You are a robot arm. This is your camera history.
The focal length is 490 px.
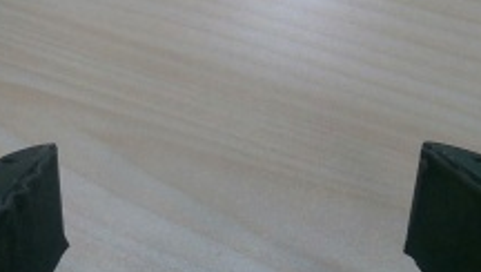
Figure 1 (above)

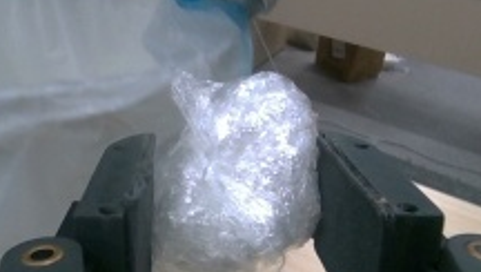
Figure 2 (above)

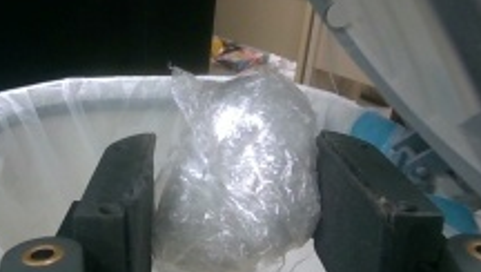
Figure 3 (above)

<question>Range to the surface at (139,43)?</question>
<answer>54.5 inches.</answer>
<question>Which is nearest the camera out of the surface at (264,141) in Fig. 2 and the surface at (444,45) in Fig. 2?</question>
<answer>The surface at (264,141) in Fig. 2.</answer>
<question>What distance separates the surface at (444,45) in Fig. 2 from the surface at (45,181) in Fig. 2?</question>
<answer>59.4 inches.</answer>
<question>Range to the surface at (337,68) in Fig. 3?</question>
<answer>65.6 inches.</answer>
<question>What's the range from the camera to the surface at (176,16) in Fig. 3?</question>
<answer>57.8 inches.</answer>
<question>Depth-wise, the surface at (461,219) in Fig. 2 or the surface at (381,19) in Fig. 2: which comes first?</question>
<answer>The surface at (461,219) in Fig. 2.</answer>
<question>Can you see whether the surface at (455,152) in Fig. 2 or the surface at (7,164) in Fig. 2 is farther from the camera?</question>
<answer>The surface at (455,152) in Fig. 2.</answer>
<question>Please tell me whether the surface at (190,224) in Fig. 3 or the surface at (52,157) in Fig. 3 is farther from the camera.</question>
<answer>The surface at (52,157) in Fig. 3.</answer>
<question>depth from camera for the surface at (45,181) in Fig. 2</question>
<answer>6.2 inches.</answer>
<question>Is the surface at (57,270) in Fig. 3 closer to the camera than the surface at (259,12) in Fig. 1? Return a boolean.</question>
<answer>True</answer>
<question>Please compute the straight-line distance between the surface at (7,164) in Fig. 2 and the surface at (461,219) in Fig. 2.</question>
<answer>17.8 inches.</answer>
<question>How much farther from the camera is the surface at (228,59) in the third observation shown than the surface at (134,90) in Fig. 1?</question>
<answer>87.4 inches.</answer>
